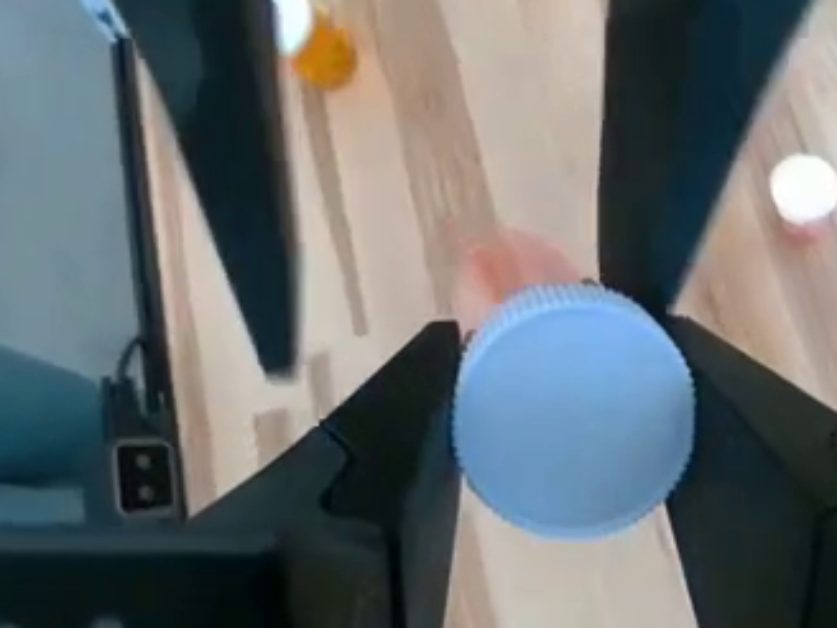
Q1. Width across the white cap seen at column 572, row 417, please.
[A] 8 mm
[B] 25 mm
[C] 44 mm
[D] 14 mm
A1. B

